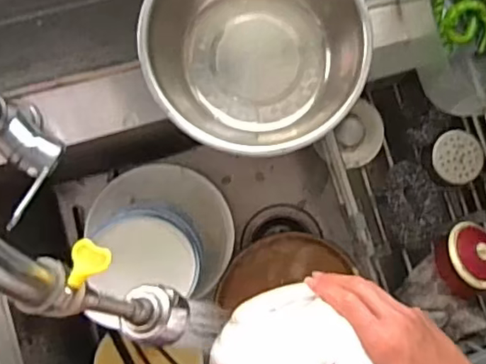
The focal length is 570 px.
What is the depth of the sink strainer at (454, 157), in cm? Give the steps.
Opposite edges: (458, 129), (458, 186)
Real span: about 6.7 cm
Span in pixels = 186 - 129 = 57 px
Distance = focal length * real span / span in pixels = 570 * 6.7 / 57 = 67.0 cm
